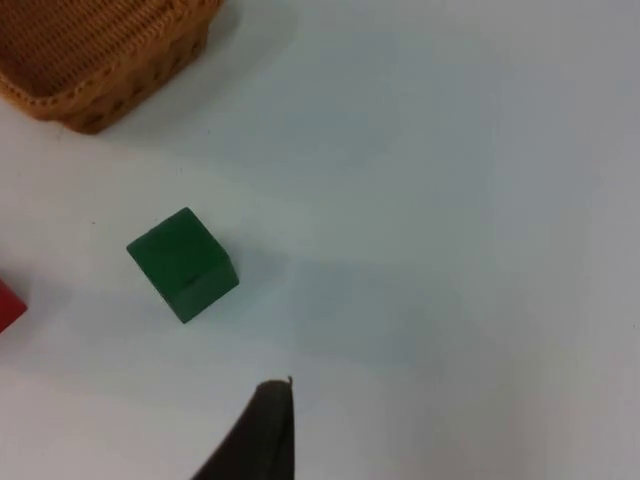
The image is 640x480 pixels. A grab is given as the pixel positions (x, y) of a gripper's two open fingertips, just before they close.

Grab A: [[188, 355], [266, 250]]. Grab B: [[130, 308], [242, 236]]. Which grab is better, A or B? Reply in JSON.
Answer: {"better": "B", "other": "slips"}

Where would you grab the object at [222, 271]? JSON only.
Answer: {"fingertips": [[142, 301], [229, 241]]}

